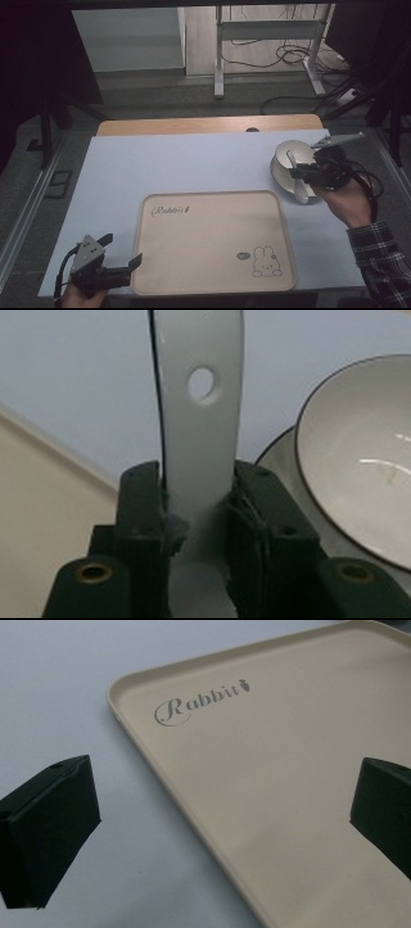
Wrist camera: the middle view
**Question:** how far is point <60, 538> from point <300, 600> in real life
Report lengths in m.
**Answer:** 0.206 m

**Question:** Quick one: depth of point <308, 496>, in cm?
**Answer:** 19.8 cm

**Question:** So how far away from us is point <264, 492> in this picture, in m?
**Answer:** 0.093 m

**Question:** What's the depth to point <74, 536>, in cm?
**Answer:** 25.9 cm

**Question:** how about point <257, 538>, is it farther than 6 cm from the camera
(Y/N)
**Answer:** Y

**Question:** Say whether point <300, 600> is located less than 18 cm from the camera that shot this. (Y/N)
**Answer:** Y

